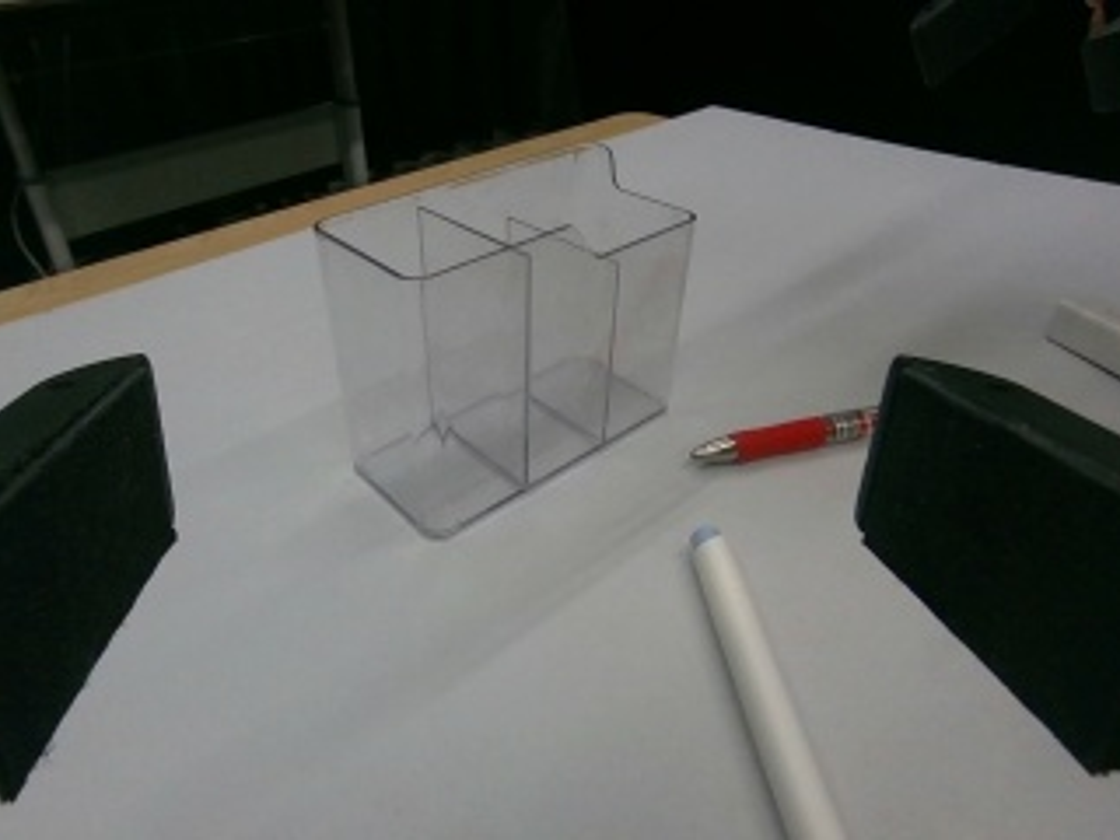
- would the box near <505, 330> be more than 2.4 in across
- Yes.
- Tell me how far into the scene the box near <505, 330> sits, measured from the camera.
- About 0.243 m.
